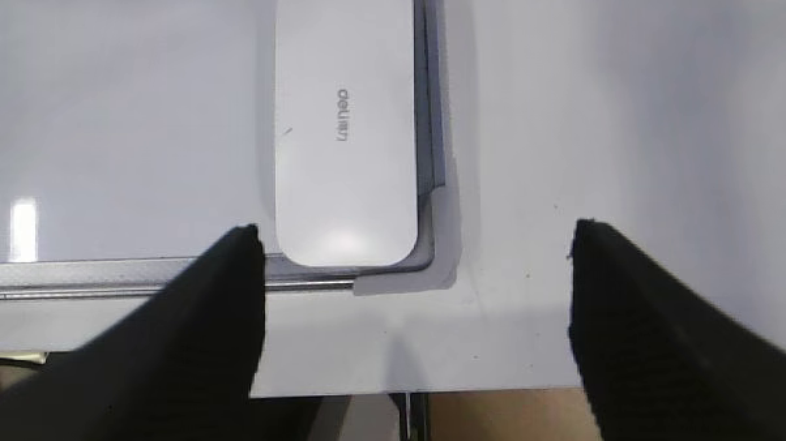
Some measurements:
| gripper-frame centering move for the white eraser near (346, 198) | left 0.027 metres, down 0.066 metres |
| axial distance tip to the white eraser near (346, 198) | 0.137 metres |
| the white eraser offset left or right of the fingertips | left 0.027 metres |
